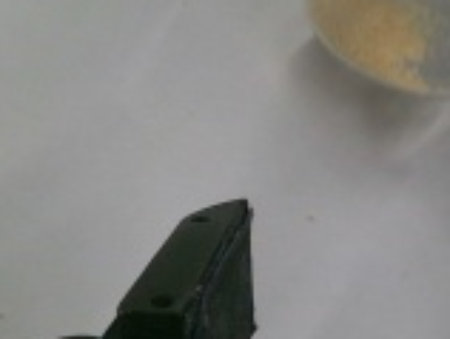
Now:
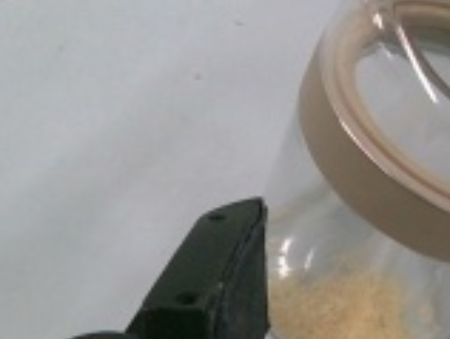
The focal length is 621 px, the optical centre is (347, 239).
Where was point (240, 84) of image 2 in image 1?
hidden
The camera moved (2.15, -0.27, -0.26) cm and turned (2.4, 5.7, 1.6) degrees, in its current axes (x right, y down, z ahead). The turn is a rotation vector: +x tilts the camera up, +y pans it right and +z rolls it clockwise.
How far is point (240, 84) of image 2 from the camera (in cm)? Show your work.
Same point in image 1: hidden, so can't triangulate
Depth ≈ 26.1 cm
